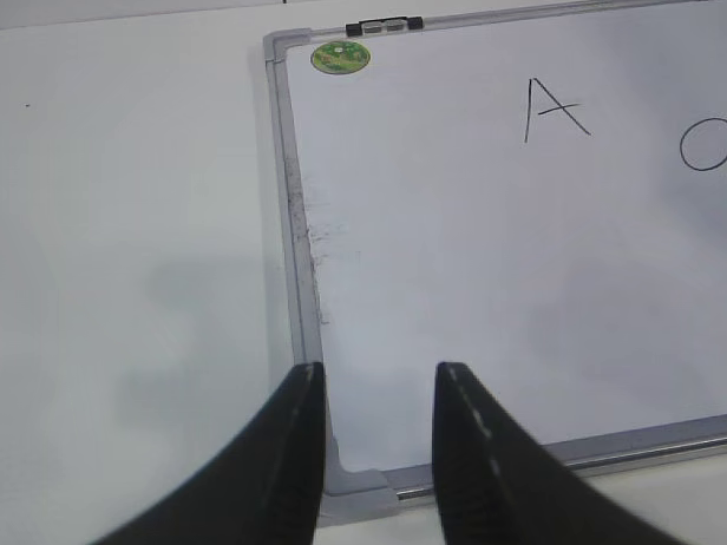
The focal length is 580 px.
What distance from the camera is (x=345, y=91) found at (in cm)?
51.5

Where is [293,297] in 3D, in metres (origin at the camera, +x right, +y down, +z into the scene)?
(-0.047, 0.017, 0.387)

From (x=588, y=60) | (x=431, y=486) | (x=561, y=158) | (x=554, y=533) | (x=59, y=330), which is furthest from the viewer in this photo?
(x=588, y=60)

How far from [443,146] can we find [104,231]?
0.269 metres

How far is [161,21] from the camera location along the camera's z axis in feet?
2.002

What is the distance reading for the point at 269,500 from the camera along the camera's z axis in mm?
72

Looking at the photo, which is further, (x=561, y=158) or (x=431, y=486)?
(x=561, y=158)

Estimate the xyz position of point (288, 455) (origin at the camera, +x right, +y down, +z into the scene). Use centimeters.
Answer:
(-1.0, 2.6, 8.3)

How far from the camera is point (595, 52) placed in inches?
21.08

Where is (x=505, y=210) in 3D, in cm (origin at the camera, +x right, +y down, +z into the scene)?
(10.4, -4.5, 42.4)

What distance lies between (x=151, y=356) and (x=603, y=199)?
332 millimetres

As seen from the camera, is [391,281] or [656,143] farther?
[656,143]

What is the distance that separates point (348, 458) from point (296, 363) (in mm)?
67

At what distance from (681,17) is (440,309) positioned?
0.427m

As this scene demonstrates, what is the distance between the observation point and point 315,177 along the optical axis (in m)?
0.450

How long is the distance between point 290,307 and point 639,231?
0.248 m

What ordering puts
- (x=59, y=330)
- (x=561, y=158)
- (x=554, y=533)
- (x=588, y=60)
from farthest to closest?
(x=588, y=60) → (x=561, y=158) → (x=59, y=330) → (x=554, y=533)

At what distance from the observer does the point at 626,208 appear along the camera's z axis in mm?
421

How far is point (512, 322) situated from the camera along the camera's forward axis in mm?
367

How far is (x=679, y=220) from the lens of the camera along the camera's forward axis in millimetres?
413

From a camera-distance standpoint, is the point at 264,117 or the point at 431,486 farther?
the point at 264,117

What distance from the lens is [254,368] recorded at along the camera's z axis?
1.190 ft

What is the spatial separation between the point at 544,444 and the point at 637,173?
9.29 inches
